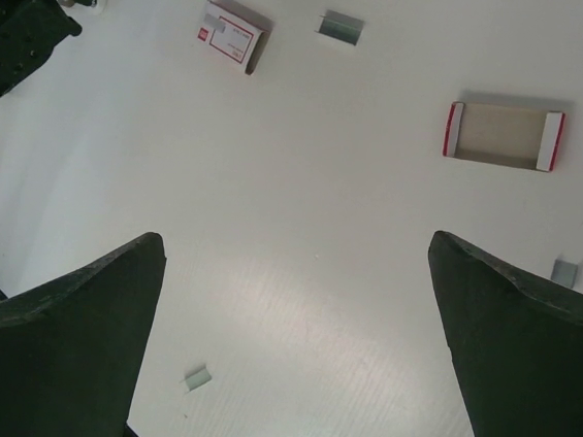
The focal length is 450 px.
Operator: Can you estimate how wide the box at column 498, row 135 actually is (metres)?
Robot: About 0.038 m.
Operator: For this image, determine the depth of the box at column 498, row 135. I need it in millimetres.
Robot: About 293 mm.
